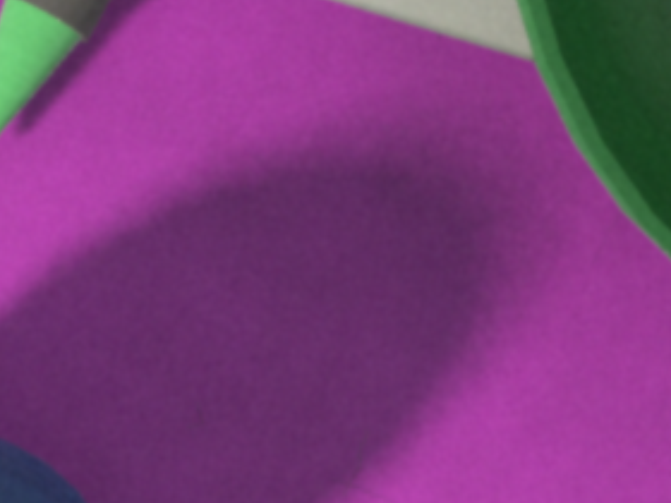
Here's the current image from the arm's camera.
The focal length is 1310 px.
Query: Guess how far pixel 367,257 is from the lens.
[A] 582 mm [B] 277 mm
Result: B
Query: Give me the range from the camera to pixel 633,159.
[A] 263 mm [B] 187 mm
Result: A
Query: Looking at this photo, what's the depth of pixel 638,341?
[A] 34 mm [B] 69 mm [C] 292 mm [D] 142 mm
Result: C
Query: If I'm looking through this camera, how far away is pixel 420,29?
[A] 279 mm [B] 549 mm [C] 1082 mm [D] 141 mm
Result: A
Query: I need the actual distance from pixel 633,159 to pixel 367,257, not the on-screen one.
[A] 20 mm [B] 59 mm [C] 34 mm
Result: B
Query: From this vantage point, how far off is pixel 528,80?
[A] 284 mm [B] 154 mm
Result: A
